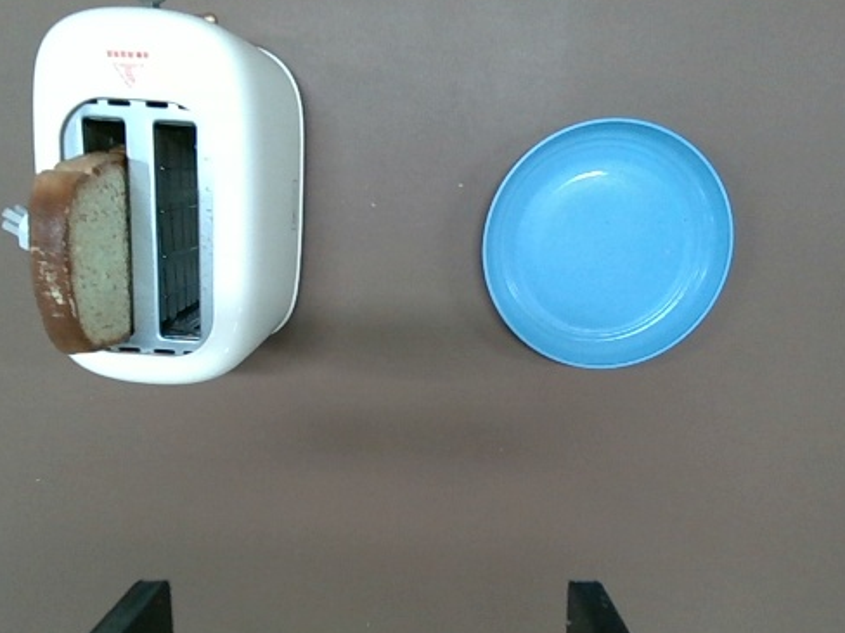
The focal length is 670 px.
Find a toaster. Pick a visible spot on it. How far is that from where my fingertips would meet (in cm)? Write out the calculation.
Where the fingertips would meet: at (372, 594), depth ≈ 16.4 cm
Toaster: at (153, 82), depth ≈ 37.3 cm
Forward = object depth − fingertip depth = 37.3 − 16.4 = 20.9 cm
Right of the fingertips ≈ -13.5 cm
Down from the fingertips ≈ -20.7 cm
Total distance = √(forward² + right² + down²) = √(20.9² + (-13.5)² + (-20.7)²) = 32.4 cm
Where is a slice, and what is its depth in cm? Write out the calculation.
Position in the image: (80, 199)
Edge pixels: (75, 158), (85, 352)
Span in pixels = √((85 − 75)² + (352 − 158)²) = 194 px
True span ≈ 10.2 cm
Distance = focal length × true span ÷ span in pixels = 670 × 10.2 ÷ 194 = 35.2 cm
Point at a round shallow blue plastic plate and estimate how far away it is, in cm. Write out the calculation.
Position in the image: (606, 246)
Edge pixels: (483, 243), (731, 243)
Span in pixels = 731 − 483 = 248 px
True span ≈ 19.5 cm
Distance = focal length × true span ÷ span in pixels = 670 × 19.5 ÷ 248 = 52.7 cm
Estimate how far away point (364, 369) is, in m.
0.583
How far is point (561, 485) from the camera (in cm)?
60.7
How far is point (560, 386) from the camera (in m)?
0.584
